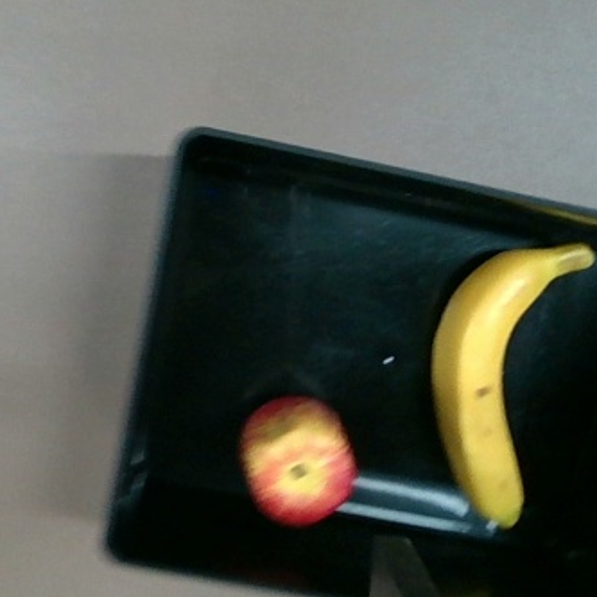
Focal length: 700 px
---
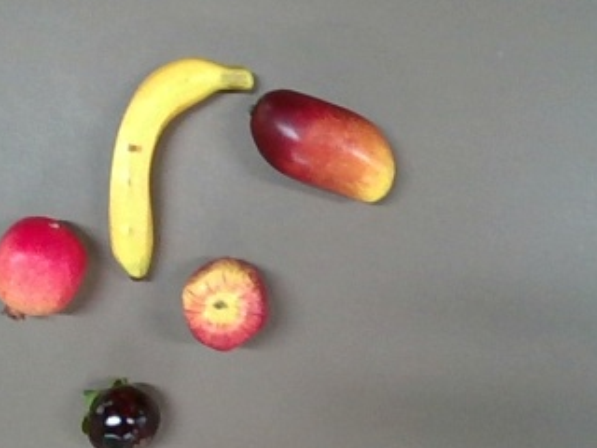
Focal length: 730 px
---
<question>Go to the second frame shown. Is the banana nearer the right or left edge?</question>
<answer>Left</answer>
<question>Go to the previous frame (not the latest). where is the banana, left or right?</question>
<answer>Right</answer>
